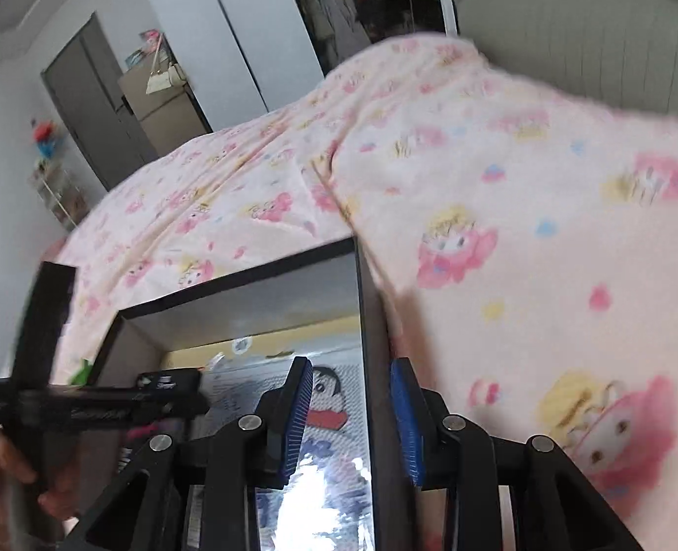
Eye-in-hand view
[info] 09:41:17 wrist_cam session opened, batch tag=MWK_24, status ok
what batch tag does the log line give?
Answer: the batch tag is MWK_24.
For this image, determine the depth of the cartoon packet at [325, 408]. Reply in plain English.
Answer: Looks like 20.2 centimetres.
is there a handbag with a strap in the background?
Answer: yes, near the door
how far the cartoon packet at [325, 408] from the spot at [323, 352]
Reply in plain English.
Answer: I get 5.8 centimetres.
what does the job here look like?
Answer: it looks like things are being put into or taken out of an open box next to a bed.
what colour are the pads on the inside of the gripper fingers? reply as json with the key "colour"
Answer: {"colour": "blue"}
